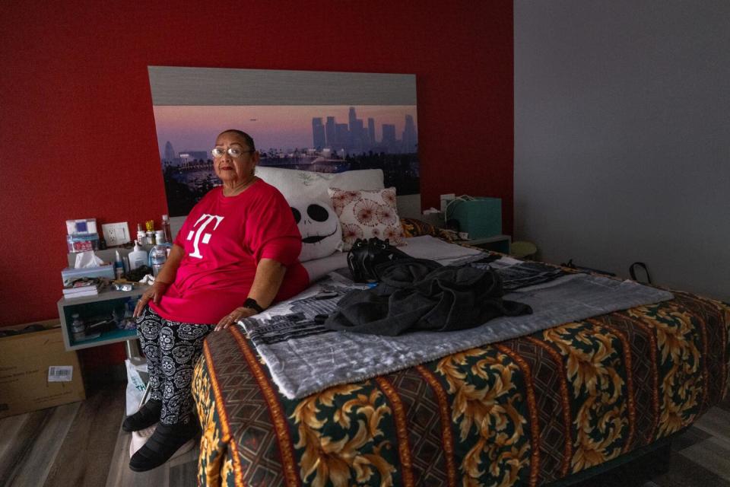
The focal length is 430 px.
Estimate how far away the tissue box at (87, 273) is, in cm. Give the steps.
Edges: (61, 276), (114, 270)
True span ≈ 28.7 cm
Span in pixels = √((114 − 61)² + (276 − 270)²) = 53 px
Depth = focal length × true span / span in pixels = 430 × 28.7 / 53 = 232.8 cm
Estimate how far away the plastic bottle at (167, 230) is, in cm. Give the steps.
Edges: (165, 214), (168, 242)
True span ≈ 17.5 cm
Span in pixels = √((168 − 165)² + (242 − 214)²) = 28 px
Depth = focal length × true span / span in pixels = 430 × 17.5 / 28 = 268.8 cm
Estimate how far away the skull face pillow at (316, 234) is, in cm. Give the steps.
Edges: (313, 200), (322, 258)
True span ≈ 32.7 cm
Span in pixels = √((322 − 313)² + (258 − 200)²) = 59 px
Depth = focal length × true span / span in pixels = 430 × 32.7 / 59 = 238.3 cm
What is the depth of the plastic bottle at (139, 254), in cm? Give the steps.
Edges: (135, 239), (135, 269)
True span ≈ 17.1 cm
Span in pixels = 269 − 239 = 30 px
Depth = focal length × true span / span in pixels = 430 × 17.1 / 30 = 245.1 cm
